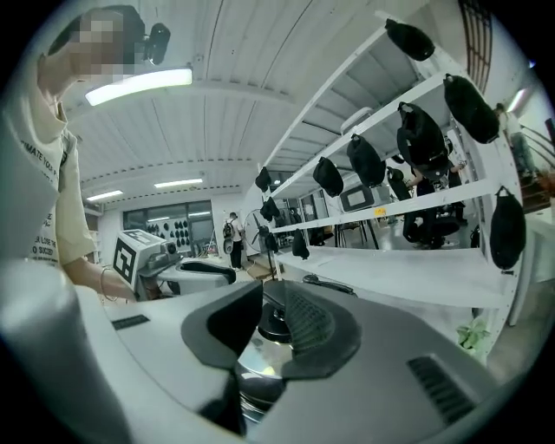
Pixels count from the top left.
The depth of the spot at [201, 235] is 444.6 cm.
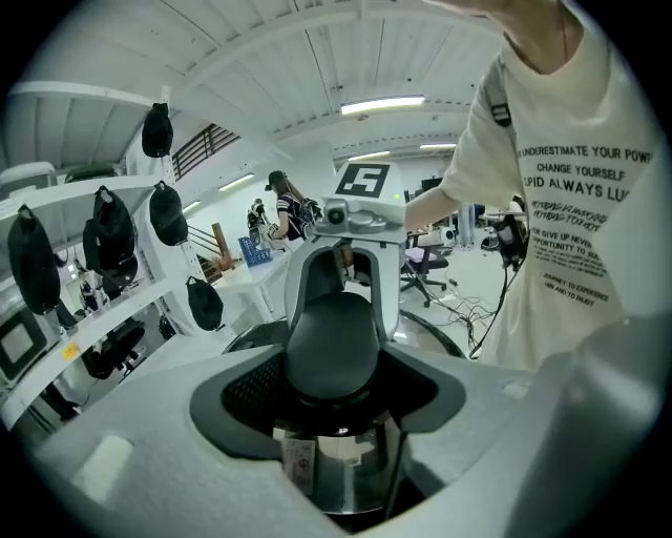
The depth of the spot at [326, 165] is 375.2 cm.
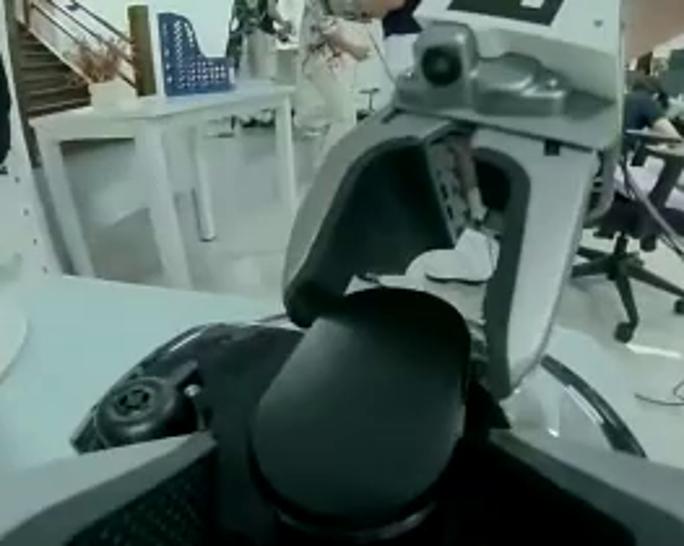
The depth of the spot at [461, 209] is 20.7 cm.
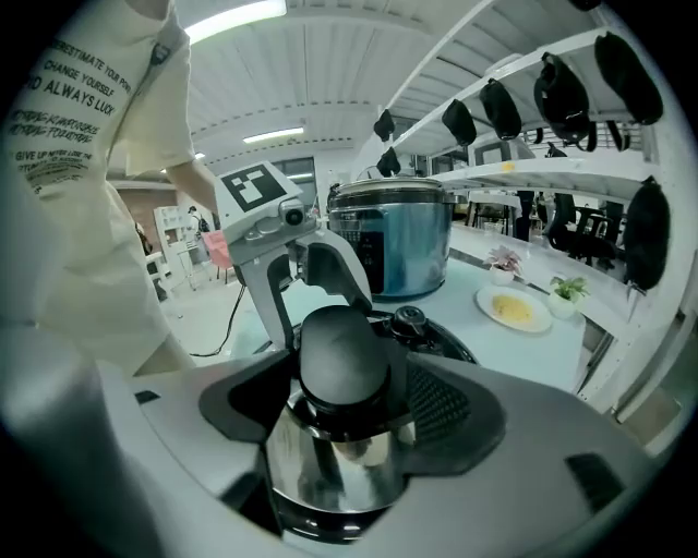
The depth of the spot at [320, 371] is 8.8 cm.
